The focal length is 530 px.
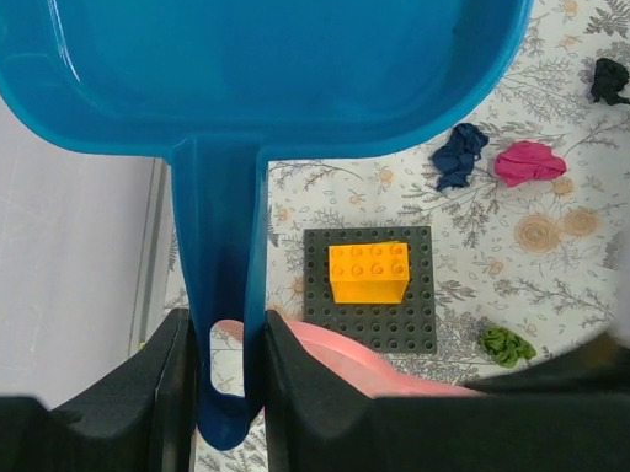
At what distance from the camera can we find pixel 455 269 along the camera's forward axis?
0.55 metres

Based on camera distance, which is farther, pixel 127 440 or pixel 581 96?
pixel 581 96

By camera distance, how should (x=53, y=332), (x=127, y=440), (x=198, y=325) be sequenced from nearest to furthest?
(x=127, y=440) < (x=198, y=325) < (x=53, y=332)

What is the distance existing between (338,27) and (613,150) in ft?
1.75

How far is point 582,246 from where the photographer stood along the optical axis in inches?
21.53

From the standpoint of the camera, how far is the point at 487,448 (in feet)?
0.11

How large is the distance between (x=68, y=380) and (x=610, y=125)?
1.941 feet

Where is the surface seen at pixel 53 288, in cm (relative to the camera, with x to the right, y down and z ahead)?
(-23.5, 4.7, 44.7)

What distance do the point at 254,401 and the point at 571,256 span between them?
19.45 inches

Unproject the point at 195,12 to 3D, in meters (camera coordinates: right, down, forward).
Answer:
(-0.028, -0.053, 0.122)

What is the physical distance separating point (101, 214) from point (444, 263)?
1.165 ft

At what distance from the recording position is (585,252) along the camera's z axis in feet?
1.79

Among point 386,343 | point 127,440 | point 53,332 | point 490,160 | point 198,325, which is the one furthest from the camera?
point 490,160

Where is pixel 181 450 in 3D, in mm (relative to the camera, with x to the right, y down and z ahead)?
(-28, 45, 107)

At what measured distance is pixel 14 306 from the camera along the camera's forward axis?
39.3cm

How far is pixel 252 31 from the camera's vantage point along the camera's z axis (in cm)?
12.4

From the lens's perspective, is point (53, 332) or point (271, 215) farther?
point (271, 215)

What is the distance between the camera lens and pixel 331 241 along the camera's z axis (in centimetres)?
56.2

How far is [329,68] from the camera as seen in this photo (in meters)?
0.12

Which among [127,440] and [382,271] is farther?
[382,271]

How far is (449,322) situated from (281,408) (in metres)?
0.47

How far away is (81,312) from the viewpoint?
496mm

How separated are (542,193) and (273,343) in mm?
514
